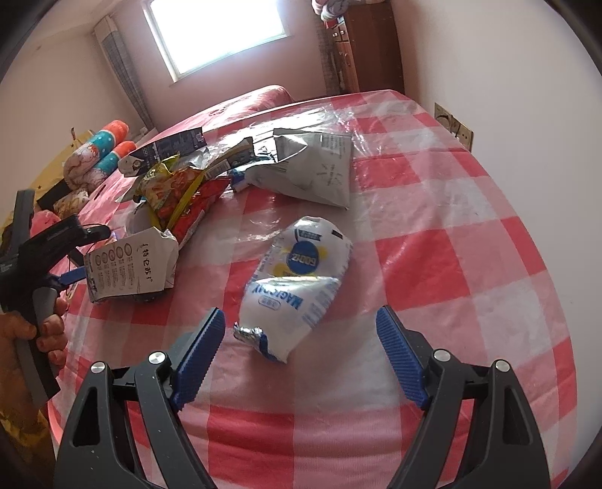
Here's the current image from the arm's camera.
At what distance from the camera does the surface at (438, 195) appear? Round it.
0.17 m
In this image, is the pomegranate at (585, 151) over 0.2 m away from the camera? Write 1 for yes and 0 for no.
I can't see the pomegranate here.
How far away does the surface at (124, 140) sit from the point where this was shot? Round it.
1.54 m
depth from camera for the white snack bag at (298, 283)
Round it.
0.13 m
